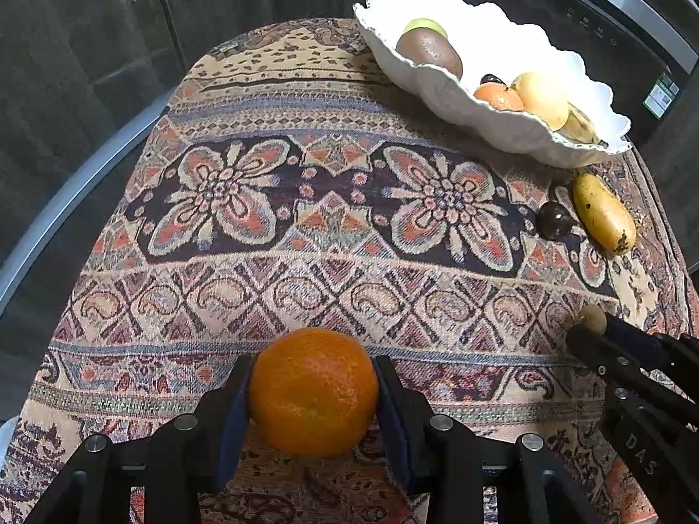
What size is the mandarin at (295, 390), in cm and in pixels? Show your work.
Physical size ≈ 4.2 cm
Edges: (248, 388), (378, 395)
Size in pixels = √((378 - 248)² + (395 - 388)²) = 130 px
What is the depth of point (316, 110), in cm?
22.4
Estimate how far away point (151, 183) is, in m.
0.196
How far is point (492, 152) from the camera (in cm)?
20.8
